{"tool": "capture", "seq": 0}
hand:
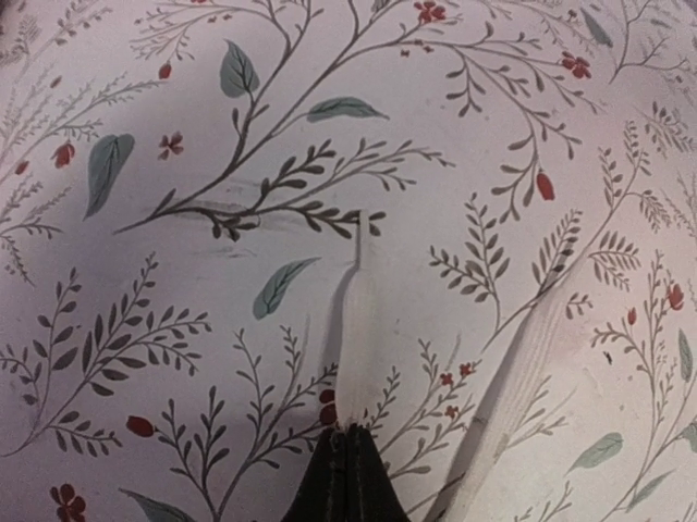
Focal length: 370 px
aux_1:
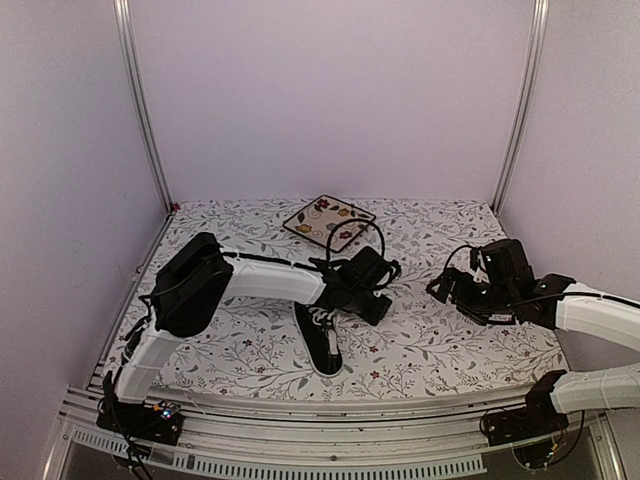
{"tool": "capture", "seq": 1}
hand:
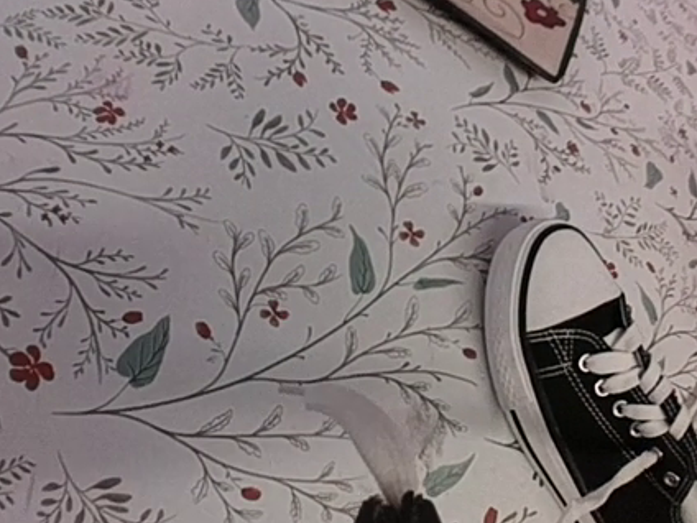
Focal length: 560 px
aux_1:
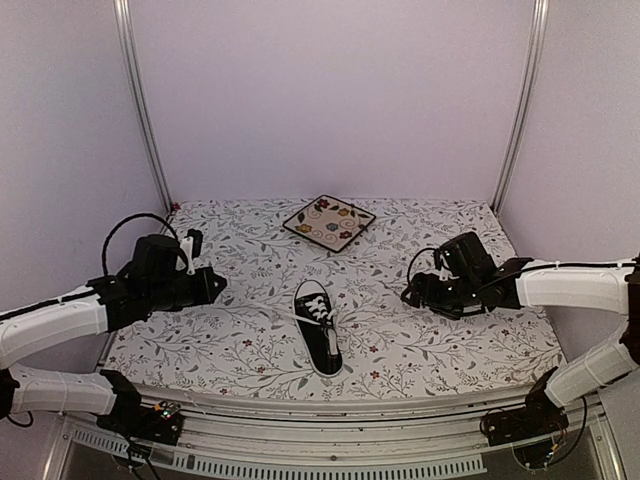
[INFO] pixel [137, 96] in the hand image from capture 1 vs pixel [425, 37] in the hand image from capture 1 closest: Pixel [137, 96] in the hand image from capture 1
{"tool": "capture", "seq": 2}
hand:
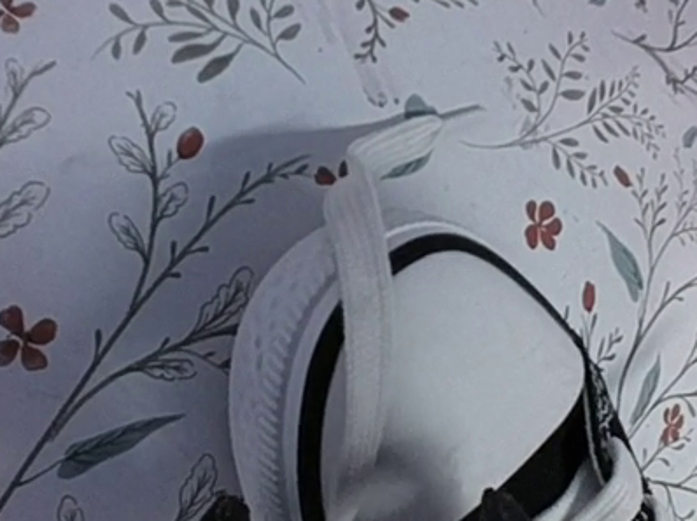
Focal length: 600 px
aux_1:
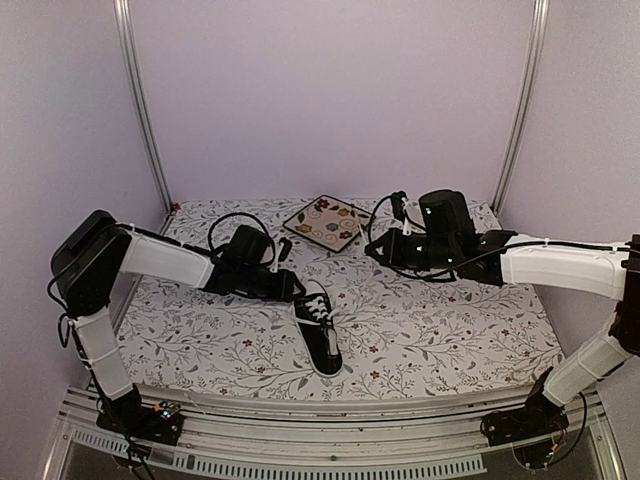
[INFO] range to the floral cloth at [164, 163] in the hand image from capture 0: 11.4 centimetres
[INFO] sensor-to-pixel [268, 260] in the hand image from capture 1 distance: 25.8 centimetres
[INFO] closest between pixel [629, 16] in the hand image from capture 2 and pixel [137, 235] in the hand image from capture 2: Pixel [137, 235] in the hand image from capture 2
